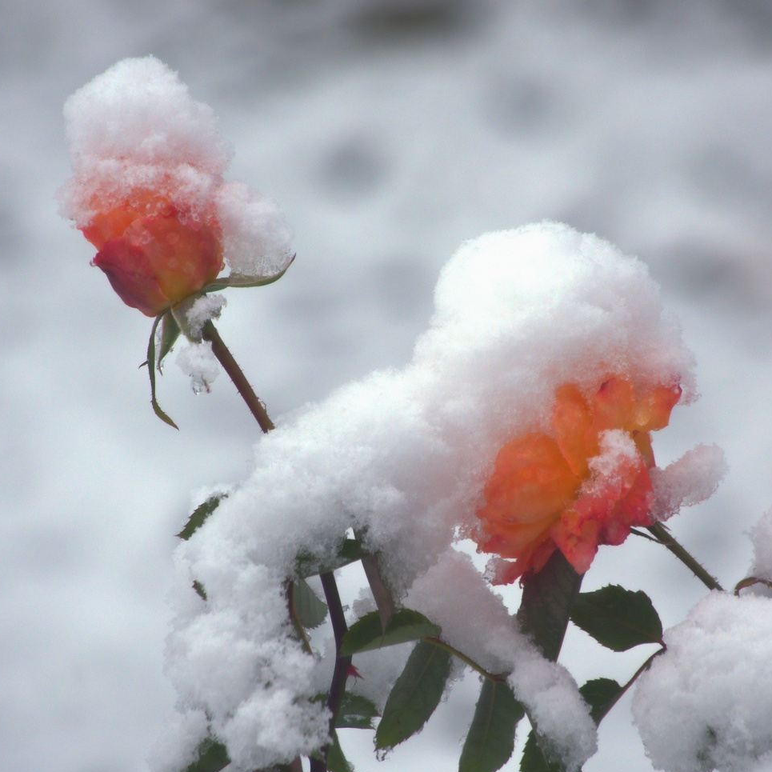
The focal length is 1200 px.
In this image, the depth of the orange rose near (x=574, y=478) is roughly 34.4 cm.
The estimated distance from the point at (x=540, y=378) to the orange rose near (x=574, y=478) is 3.3 cm.
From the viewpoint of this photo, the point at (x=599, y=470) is 33.7 cm away.
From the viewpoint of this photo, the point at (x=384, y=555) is 35.1 cm away.
